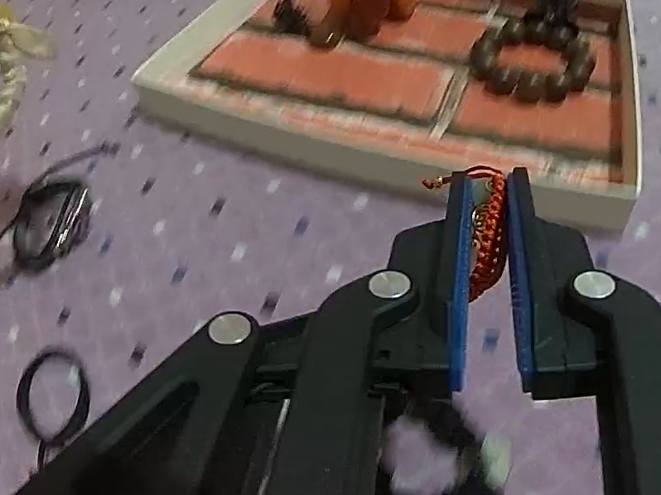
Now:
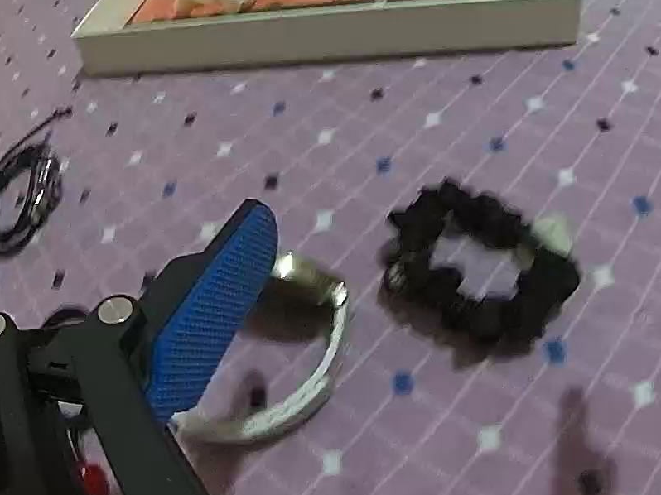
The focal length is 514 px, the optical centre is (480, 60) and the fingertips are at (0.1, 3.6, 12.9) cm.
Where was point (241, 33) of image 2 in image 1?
[284, 138]
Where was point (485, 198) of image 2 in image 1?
[449, 405]
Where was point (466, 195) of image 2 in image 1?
[435, 392]
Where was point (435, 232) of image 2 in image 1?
[395, 413]
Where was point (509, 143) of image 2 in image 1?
[502, 342]
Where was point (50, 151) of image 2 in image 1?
[86, 189]
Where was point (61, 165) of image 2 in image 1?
[94, 204]
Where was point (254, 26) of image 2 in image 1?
[296, 138]
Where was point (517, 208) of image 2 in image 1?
[475, 422]
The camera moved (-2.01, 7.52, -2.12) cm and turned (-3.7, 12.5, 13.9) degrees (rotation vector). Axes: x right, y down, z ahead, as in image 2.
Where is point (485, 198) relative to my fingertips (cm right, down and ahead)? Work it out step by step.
Same point in image 1: (449, 405)
Lens distortion: too large to triangulate
Estimated depth ≈ 19.4 cm
Right of the camera = (x − centre x) × depth / focal length = (485 − 480) × 19.4 / 514 = 0.2 cm
Down from the camera = (y − centre y) × depth / focal length = (198 − 60) × 19.4 / 514 = 5.2 cm
From the fingertips = (right, down, depth) − fingertips = (0.2, 5.2, 19.4) − (0.1, 3.6, 12.9) = (0.1, 1.6, 6.5) cm
Is that point where the fingertips would close? no
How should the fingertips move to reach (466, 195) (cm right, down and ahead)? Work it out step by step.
Same point in image 1: (435, 392)
Lens distortion: too large to triangulate
Estimated depth ≈ 19.2 cm
Right of the camera ≈ -0.5 cm
Down from the camera ≈ 5.2 cm
From the fingertips = (right, down, depth) − fingertips = (-0.5, 5.2, 19.2) − (0.1, 3.6, 12.9) = (-0.6, 1.6, 6.3) cm
Is that point where the fingertips would close? no
